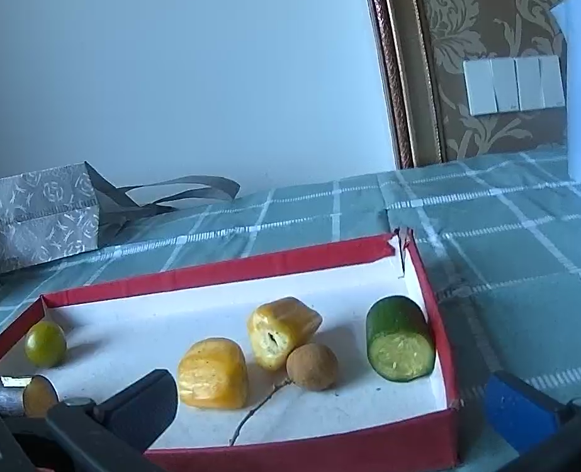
Tell me the distance from the viewpoint to point [26, 0]. Tell me briefly.
It's about 75.5 cm away.
In three-dimensional space, how far apart are point [95, 320] and point [469, 151]? Tell me briefly.
I get 61.5 cm.
how far point [96, 14] from point [36, 360]
Tell me briefly.
It's about 69.9 cm.
the depth at point [452, 450]? Tell me briefly.
About 16.5 cm.
What is the distance between the camera and point [96, 14]? Tell me briefly.
It's roughly 75.7 cm from the lens.
What depth does the camera see point [95, 320] at? Tell me briefly.
The camera is 37.3 cm from point [95, 320].
